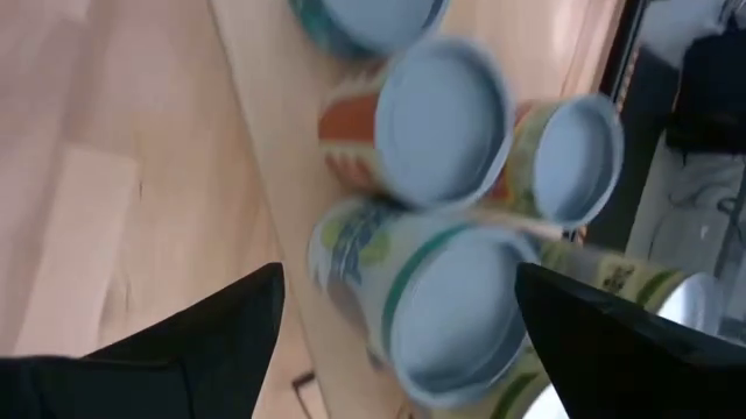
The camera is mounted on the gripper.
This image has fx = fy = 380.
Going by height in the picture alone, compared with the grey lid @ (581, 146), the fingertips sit lower.
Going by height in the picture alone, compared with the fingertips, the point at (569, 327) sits lower.
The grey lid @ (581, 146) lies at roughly 191 mm from the camera.
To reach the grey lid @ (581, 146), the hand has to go right.
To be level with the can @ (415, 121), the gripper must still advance 50 mm.
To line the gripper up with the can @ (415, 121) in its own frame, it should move 6 mm to the right and 37 mm up.
